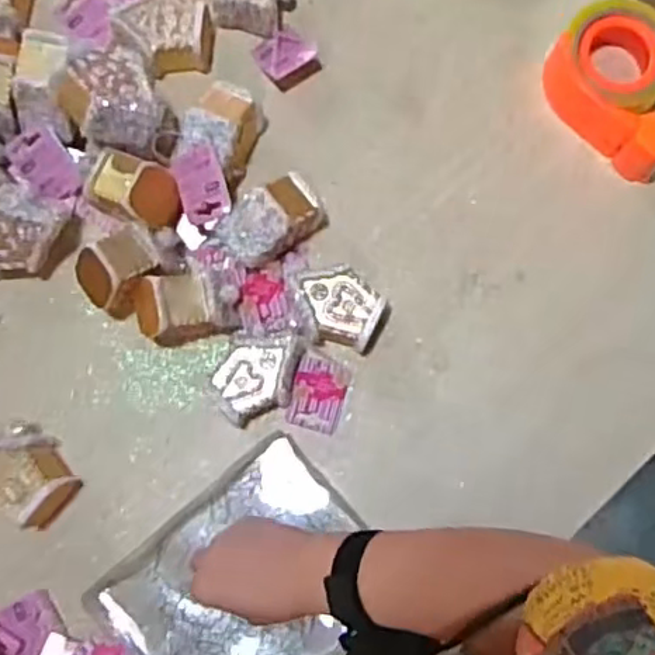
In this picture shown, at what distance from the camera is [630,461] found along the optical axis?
0.66 meters

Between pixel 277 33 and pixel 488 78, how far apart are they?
0.642 ft

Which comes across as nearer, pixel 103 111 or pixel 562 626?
pixel 562 626

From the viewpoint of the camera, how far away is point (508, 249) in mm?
706

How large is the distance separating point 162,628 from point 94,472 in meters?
0.14

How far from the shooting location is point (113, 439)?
0.69 metres

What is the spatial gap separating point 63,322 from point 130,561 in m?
0.21

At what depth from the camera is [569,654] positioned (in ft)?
1.18

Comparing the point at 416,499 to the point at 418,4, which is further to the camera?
the point at 418,4

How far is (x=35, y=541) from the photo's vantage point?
672 millimetres

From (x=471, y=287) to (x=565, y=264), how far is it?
85mm

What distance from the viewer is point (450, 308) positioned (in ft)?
2.30

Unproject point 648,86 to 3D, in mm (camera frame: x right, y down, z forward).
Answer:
(287, -215, 706)

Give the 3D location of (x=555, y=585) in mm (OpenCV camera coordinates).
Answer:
(120, 136, 409)

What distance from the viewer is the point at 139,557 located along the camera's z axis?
2.191 feet

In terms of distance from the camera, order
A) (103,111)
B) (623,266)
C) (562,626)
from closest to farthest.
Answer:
(562,626), (103,111), (623,266)

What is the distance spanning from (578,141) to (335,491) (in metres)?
0.38

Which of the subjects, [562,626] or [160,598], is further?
[160,598]

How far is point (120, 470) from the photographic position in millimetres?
683

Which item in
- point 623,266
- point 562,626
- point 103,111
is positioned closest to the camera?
point 562,626

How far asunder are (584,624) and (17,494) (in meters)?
0.45

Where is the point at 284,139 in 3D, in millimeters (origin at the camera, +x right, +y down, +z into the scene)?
(-39, -173, 741)

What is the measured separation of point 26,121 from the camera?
0.68 meters
